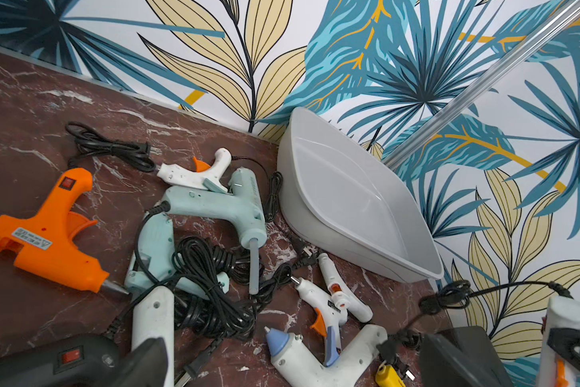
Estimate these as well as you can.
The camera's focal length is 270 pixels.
Query: The orange trigger at 318,325 to the left of the fingertips? Reply YES or NO.
Result: NO
Query: If a person nudged the white hot melt glue gun at 202,179 into line with the gripper, toward which side of the image would they nudge it?
Result: Right
Query: The orange trigger at 318,325 remains still. In the picture, must the white hot melt glue gun at 202,179 travel down or up to get to it?
Result: Down
